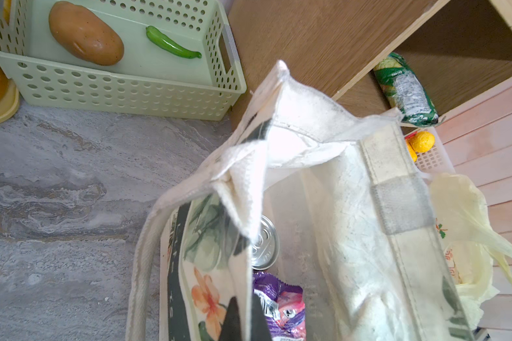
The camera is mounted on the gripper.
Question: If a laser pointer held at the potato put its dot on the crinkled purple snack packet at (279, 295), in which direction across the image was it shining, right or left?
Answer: right

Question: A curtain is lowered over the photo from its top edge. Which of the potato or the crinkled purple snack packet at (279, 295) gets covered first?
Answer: the potato

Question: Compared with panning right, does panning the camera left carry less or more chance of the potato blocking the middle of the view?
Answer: more

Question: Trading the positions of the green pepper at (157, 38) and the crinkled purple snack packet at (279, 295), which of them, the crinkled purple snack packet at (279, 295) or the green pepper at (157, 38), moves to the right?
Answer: the green pepper

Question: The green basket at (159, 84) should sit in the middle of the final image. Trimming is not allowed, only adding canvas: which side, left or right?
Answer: left

